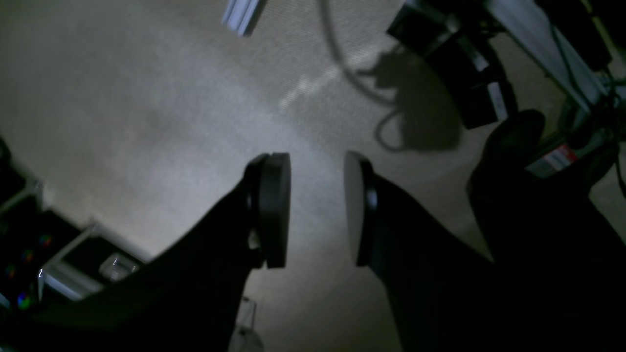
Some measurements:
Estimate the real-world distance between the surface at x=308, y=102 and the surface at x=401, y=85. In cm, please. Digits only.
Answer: 7.3
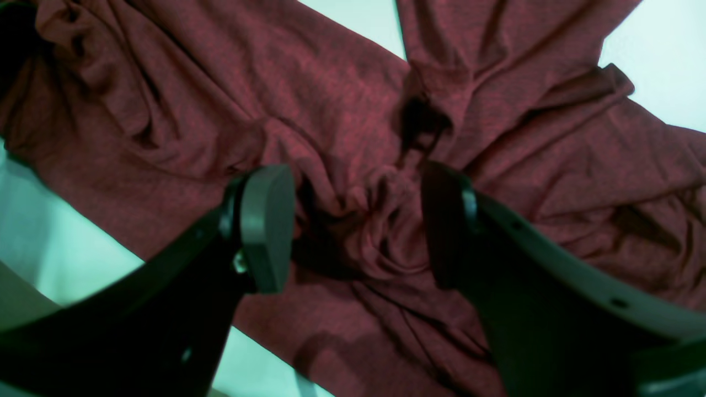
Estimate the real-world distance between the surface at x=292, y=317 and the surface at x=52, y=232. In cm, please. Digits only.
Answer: 16.9
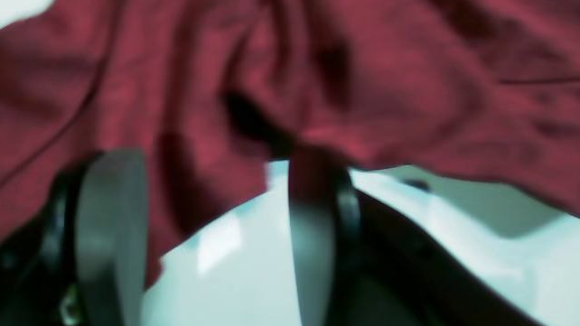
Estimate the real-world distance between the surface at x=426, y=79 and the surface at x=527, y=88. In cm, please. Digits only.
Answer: 3.8
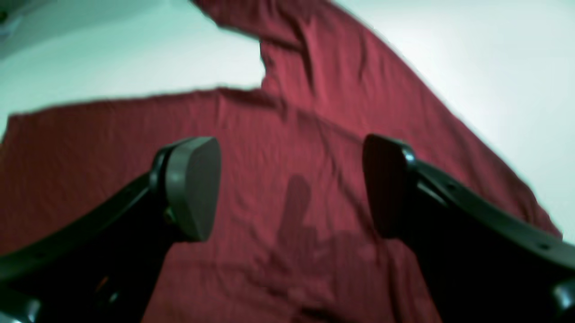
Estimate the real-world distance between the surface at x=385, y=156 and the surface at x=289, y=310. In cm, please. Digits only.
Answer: 19.1
